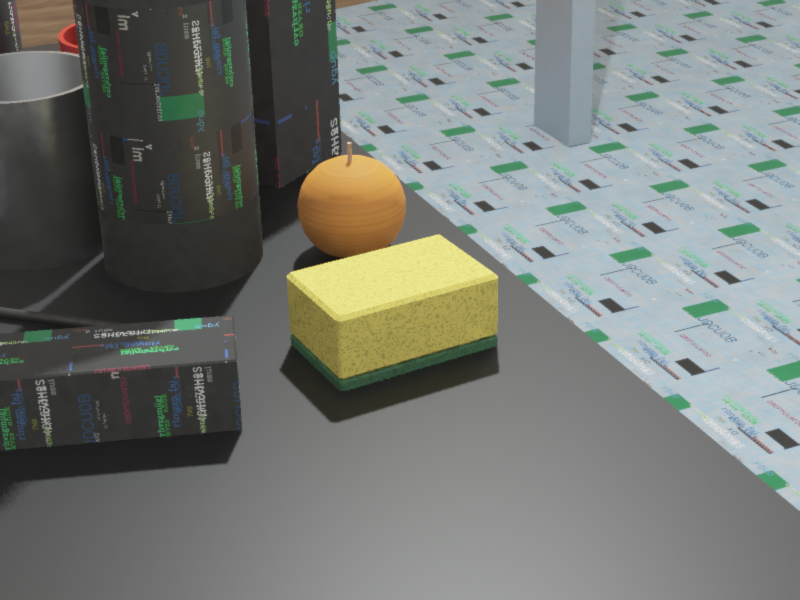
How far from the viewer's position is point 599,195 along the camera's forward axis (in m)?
3.044

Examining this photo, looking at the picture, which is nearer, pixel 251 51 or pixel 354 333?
pixel 354 333

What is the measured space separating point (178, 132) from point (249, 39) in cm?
14.6

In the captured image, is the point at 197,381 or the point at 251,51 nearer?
the point at 197,381

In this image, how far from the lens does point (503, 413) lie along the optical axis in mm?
706

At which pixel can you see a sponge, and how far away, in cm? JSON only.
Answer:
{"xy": [392, 311], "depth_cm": 72.1}

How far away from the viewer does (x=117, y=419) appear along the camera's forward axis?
0.687 metres

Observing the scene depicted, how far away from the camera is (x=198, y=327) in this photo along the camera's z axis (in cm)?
70.9

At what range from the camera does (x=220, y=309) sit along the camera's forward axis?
2.642ft

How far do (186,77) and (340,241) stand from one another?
124mm

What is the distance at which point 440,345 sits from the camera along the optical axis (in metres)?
0.743

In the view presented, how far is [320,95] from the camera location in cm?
96.1

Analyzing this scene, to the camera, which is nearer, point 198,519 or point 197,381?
point 198,519

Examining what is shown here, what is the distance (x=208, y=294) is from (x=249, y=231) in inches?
1.67

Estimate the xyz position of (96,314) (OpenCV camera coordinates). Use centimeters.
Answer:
(-15.8, 0.8, 80.3)

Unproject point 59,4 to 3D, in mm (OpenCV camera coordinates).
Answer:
(-829, -720, 3757)

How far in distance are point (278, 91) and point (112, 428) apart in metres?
0.301

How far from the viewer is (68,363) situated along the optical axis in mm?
682
